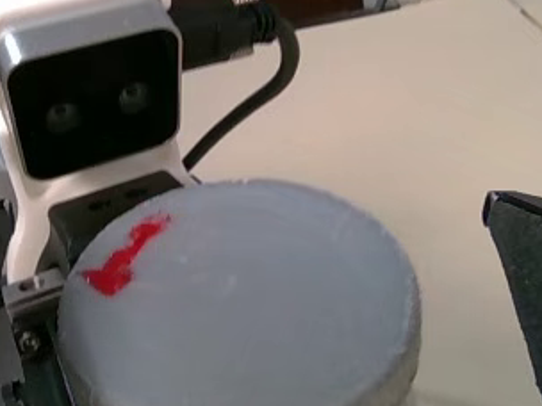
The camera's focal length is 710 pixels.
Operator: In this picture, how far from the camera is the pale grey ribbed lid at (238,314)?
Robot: 9.0 cm
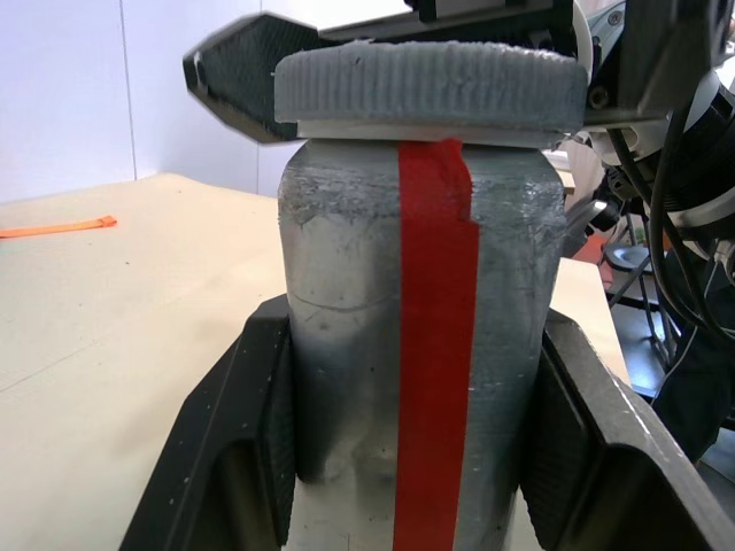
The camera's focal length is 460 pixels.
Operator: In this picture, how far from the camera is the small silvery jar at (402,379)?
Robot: 6.4 cm
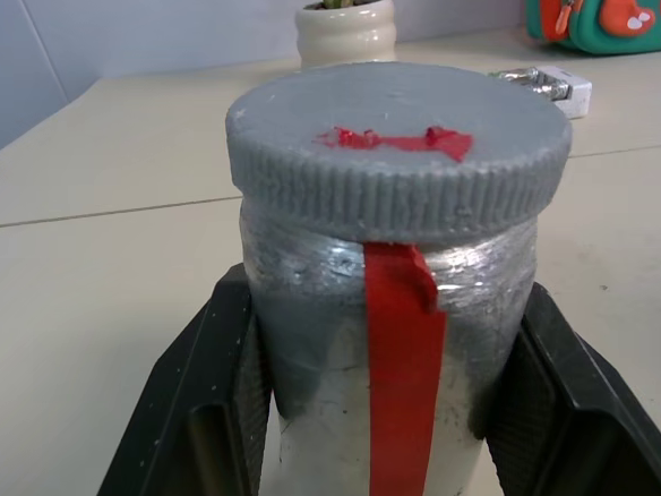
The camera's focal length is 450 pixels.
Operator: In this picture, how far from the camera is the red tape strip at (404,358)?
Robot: 5.9 cm
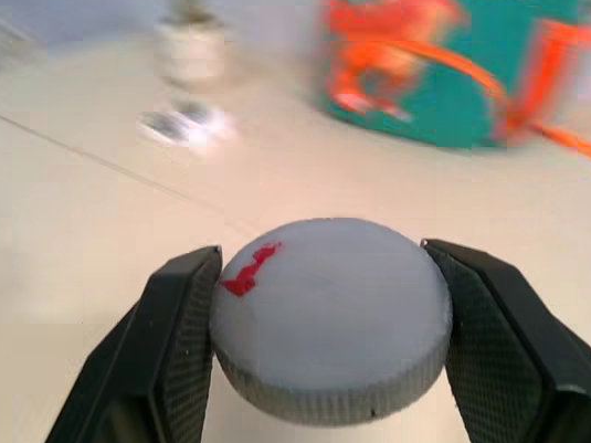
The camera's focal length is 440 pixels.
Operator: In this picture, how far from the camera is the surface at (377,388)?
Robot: 6.7 cm
